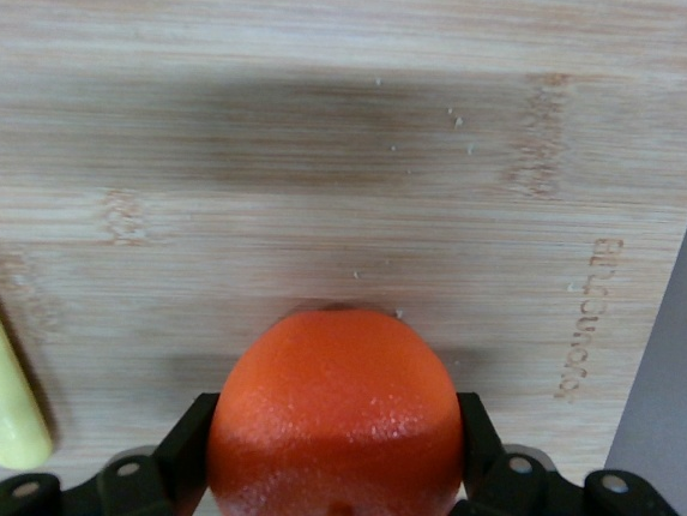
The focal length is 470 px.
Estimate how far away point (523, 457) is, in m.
0.109
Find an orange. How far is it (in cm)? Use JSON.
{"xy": [336, 420], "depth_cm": 11.3}
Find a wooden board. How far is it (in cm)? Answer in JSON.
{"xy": [453, 137], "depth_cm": 13.3}
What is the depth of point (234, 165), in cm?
13.1
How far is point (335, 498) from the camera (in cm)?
10.9
